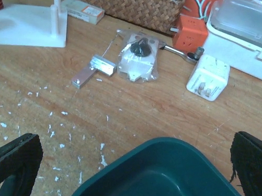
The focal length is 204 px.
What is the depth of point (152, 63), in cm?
35.3
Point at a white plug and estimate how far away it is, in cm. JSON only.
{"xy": [208, 77], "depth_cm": 34.4}
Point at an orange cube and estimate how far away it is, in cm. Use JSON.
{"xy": [191, 36], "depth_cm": 43.9}
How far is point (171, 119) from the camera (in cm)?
32.6
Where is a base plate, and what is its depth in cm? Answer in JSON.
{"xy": [18, 26], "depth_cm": 38.2}
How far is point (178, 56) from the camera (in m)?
0.453
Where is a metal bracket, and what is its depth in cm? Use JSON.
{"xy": [94, 69], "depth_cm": 35.7}
